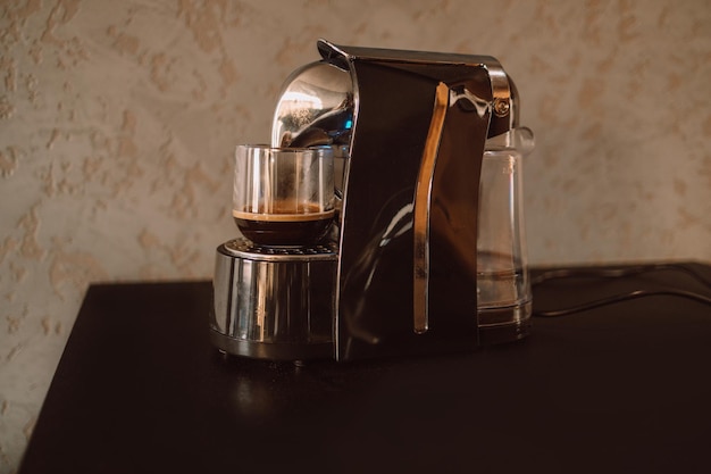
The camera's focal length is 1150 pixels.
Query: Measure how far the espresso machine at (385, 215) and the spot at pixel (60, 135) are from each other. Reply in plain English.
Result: The real-world distance between the espresso machine at (385, 215) and the spot at pixel (60, 135) is approximately 0.362 metres.
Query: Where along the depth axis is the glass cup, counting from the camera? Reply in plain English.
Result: The glass cup is at a depth of 0.870 metres.
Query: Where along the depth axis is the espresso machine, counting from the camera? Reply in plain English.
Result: The espresso machine has a depth from the camera of 0.869 metres.
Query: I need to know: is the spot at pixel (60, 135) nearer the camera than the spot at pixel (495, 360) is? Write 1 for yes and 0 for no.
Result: 0
